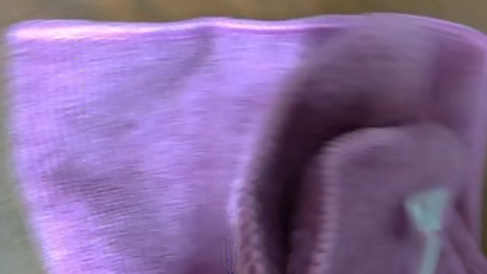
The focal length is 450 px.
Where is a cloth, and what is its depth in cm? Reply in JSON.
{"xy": [231, 141], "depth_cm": 14.8}
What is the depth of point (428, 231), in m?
0.184
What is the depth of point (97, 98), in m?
0.131
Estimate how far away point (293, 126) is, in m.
0.157
